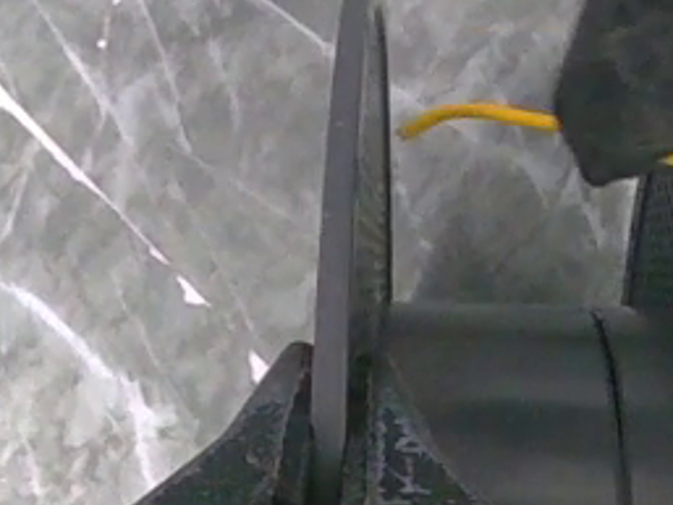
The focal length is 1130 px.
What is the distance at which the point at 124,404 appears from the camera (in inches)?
12.64

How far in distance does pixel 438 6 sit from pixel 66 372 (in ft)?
0.481

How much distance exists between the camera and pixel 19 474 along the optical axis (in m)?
0.325

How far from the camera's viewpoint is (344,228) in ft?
0.429

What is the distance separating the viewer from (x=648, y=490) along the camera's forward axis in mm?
162

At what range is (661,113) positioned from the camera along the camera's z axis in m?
0.129

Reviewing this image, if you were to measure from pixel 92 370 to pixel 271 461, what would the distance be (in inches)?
9.06

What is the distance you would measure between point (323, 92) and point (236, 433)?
21.5 centimetres

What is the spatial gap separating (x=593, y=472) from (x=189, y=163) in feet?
0.605

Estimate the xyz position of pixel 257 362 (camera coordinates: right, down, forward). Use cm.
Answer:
(-2.1, 3.0, 31.6)

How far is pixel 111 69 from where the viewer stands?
32.5 cm

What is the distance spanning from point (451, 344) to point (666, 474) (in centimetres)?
3.8

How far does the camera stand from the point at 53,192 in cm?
32.7

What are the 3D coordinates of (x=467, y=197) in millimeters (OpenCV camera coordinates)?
(36, -15, 308)

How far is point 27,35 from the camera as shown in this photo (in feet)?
1.081

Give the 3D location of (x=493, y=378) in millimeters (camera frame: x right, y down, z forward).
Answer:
(24, 19, 173)

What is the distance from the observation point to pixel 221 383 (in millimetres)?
317
